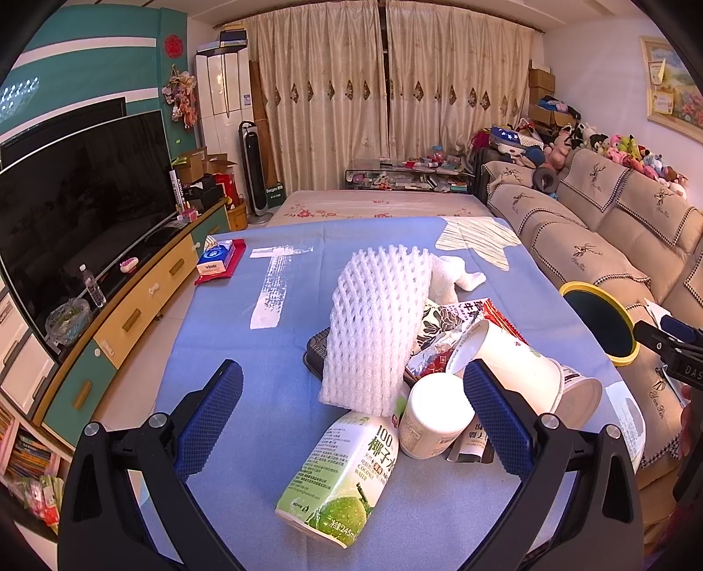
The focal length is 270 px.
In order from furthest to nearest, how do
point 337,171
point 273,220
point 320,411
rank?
1. point 337,171
2. point 273,220
3. point 320,411

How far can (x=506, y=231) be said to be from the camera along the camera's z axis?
0.504 meters

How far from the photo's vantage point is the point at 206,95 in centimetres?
172.3

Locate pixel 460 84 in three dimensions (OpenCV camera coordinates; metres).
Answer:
(1.139, -2.093, 1.995)

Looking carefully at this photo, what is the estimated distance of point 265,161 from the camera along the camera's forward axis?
7.962ft

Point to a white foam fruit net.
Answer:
[375, 334]

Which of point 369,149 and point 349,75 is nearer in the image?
point 349,75

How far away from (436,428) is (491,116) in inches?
123.61

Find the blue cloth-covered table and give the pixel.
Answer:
[246,373]

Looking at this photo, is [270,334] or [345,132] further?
[345,132]

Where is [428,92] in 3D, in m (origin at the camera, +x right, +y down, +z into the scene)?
(0.818, -2.041, 2.168)

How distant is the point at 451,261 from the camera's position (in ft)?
1.149

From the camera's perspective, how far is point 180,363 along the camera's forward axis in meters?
0.285

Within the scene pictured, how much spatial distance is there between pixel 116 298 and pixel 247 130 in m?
1.740

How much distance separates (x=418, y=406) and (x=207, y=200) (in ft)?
7.039

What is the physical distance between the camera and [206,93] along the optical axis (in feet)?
5.616

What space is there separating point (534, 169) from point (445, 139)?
1093mm

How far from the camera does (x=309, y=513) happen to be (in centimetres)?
11.8

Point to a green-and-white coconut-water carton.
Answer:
[339, 476]

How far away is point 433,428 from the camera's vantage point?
148mm
